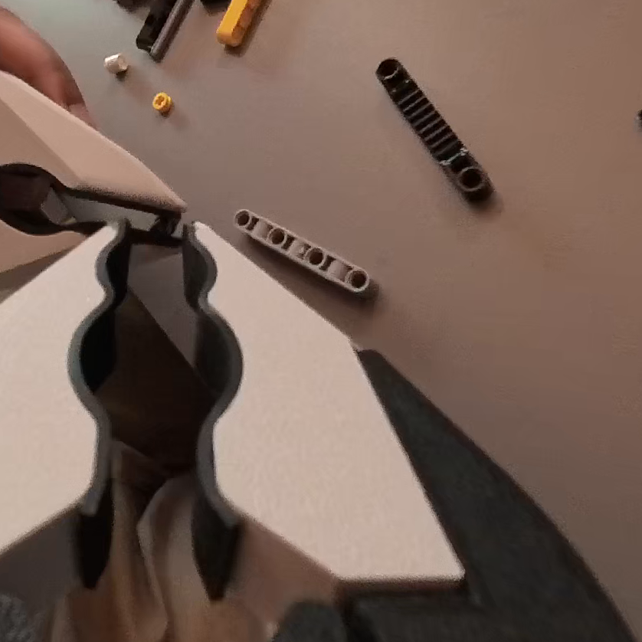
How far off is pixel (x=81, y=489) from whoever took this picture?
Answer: Roughly 2.7 inches.
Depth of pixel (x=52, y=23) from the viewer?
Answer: Roughly 11.6 inches.
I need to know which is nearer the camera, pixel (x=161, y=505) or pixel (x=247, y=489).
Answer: Pixel (x=247, y=489).
